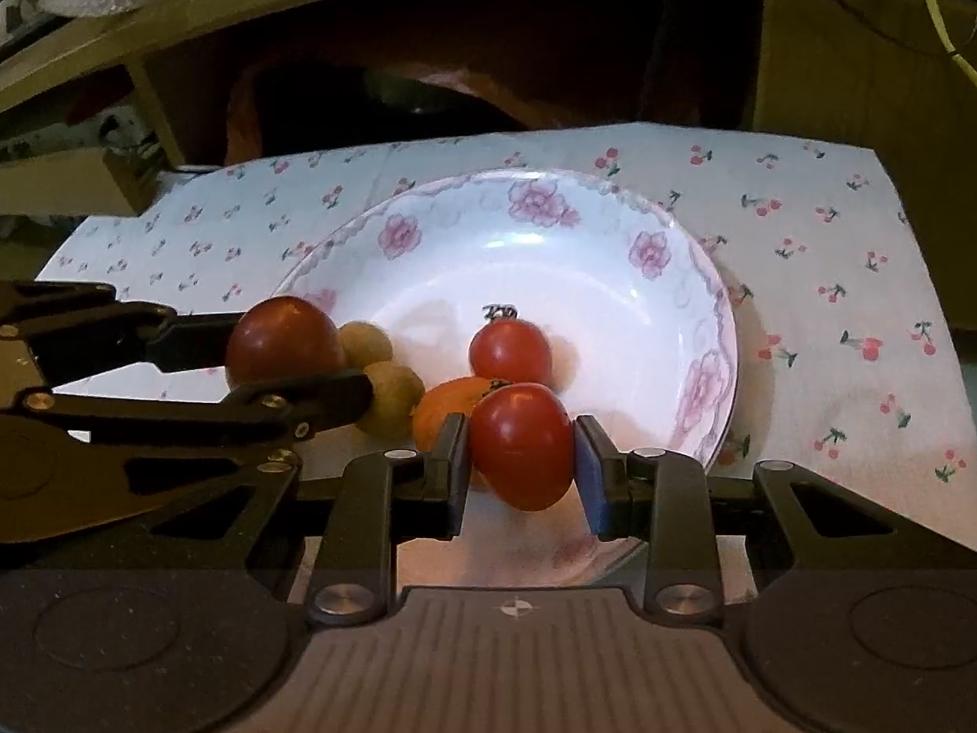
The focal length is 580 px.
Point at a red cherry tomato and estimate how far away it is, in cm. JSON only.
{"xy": [521, 426], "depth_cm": 12.9}
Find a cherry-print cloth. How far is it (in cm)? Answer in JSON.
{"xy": [849, 377], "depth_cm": 18.7}
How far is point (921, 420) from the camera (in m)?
0.168
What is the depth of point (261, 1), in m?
0.262
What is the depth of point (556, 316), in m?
0.224
